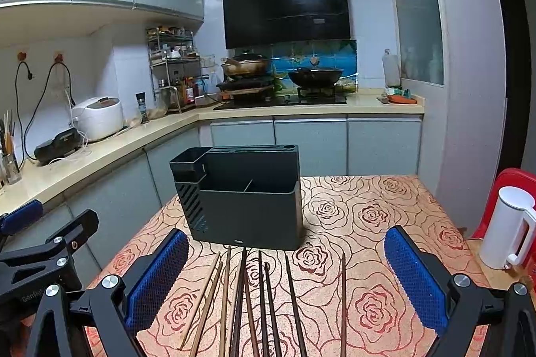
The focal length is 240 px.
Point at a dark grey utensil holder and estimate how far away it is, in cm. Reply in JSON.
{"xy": [245, 208], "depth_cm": 37.4}
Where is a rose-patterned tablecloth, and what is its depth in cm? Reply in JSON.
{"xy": [372, 220], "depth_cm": 44.7}
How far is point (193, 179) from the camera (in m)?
0.38
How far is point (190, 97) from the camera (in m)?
1.53
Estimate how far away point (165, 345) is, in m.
0.21
